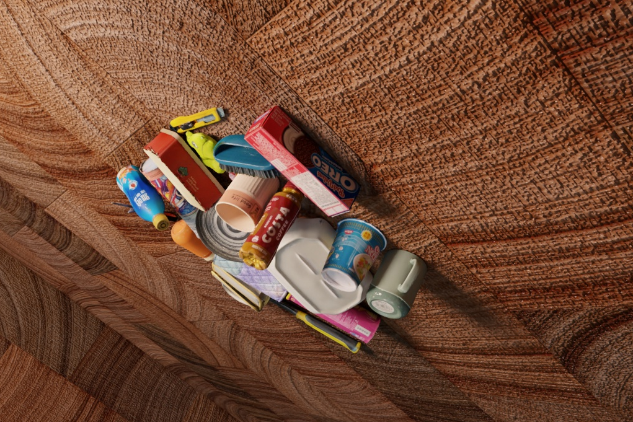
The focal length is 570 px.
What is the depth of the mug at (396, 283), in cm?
103.1
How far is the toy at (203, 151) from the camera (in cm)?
107.4
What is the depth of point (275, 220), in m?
0.982
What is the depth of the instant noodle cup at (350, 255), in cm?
104.3
